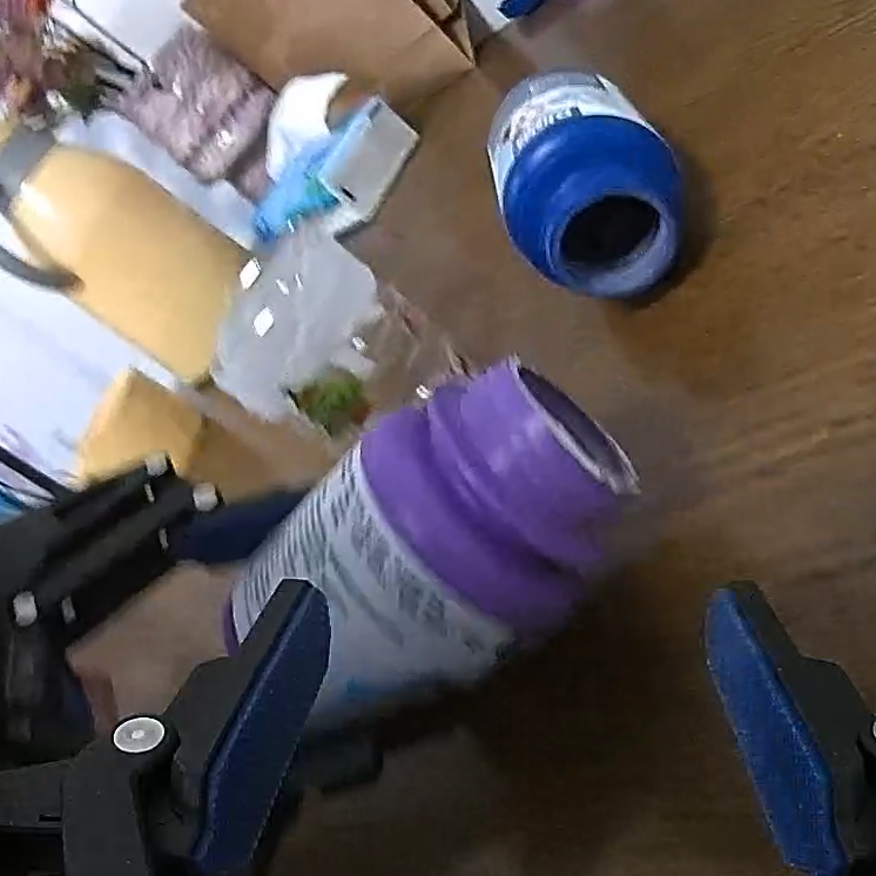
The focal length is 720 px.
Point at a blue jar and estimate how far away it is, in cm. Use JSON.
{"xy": [590, 189], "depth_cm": 20.7}
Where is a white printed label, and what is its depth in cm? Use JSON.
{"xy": [408, 634], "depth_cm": 14.0}
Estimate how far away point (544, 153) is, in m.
0.221
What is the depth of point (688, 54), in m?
0.331
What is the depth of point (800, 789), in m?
0.073
